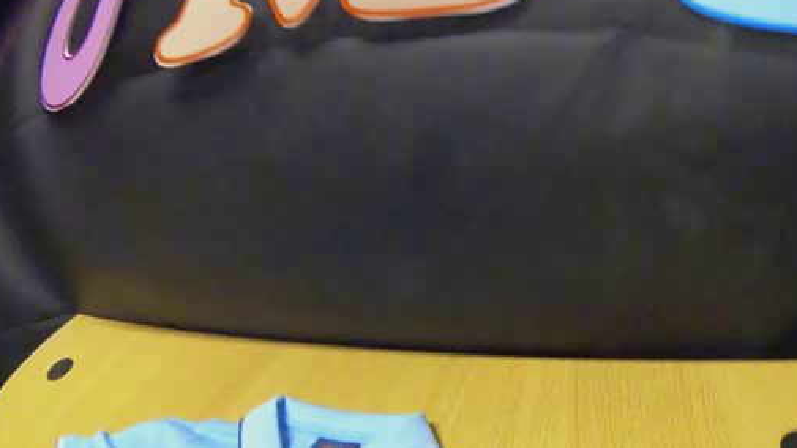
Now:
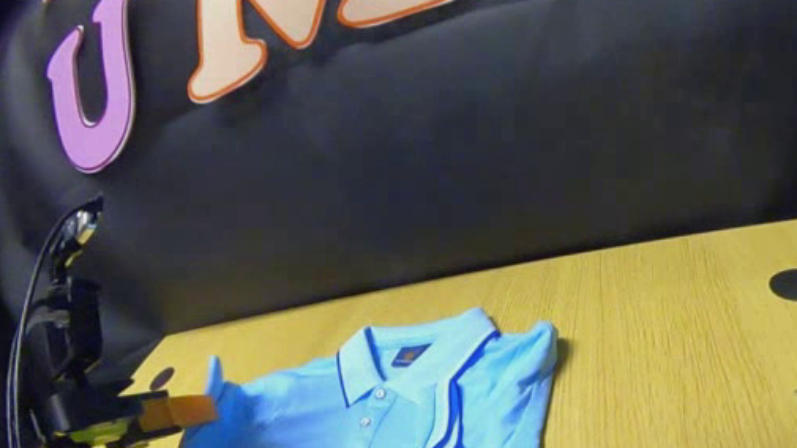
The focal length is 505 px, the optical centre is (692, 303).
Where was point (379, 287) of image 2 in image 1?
[310, 341]
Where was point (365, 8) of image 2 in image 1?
out of view
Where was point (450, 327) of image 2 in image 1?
[385, 428]
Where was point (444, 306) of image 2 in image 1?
[379, 394]
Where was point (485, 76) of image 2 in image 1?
[494, 118]
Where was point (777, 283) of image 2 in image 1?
[788, 444]
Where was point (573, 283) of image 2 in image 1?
[542, 400]
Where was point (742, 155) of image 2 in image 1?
[765, 276]
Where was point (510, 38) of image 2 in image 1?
[538, 78]
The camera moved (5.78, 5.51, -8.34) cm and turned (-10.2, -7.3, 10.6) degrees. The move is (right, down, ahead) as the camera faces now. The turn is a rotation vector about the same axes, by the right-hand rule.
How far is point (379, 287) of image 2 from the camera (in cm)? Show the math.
Same point in image 1: (310, 341)
Lens distortion: too large to triangulate
Estimated depth ≈ 51.7 cm
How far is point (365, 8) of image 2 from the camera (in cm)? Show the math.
Same point in image 1: out of view, so can't triangulate
Estimated depth ≈ 32.4 cm
